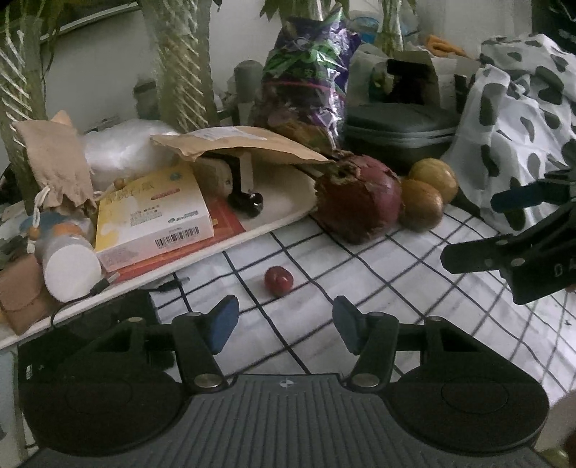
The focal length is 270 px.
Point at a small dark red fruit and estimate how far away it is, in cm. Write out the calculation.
Pixel: (279, 282)
Opposite edges: (267, 270), (289, 291)
Apparent size = sqrt((289 - 267)^2 + (291 - 270)^2) = 30 px
Actual size ≈ 2.2 cm
Depth = focal length * actual size / apparent size = 270 * 2.2 / 30 = 19.8 cm
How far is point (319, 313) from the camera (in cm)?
18.1
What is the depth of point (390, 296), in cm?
18.8
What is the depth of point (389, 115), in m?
0.300
